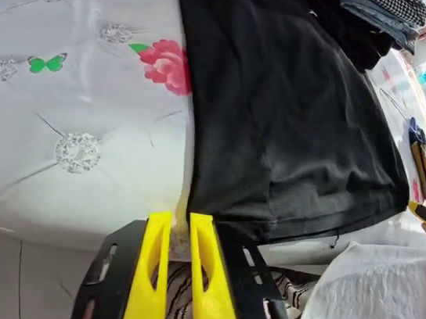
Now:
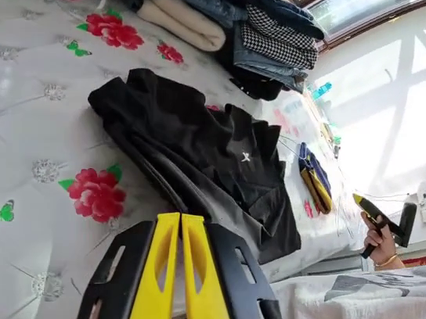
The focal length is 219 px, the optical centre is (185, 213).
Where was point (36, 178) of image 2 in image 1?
[102, 38]
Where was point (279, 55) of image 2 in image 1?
[388, 3]
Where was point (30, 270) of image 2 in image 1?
[61, 126]
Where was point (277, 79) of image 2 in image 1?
[387, 32]
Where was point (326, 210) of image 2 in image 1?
out of view
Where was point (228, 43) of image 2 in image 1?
out of view
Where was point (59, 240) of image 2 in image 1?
[113, 99]
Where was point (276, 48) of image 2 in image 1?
out of view
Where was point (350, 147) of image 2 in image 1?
out of view
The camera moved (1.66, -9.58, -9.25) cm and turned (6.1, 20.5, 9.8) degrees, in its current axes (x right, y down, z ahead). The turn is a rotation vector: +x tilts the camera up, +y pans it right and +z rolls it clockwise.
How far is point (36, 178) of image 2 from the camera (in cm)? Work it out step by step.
In image 1: (102, 38)
Lens distortion: too large to triangulate
Depth: about 23.4 cm
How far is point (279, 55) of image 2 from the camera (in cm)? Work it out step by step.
In image 1: (388, 3)
Lens distortion: too large to triangulate
Depth: about 54.3 cm
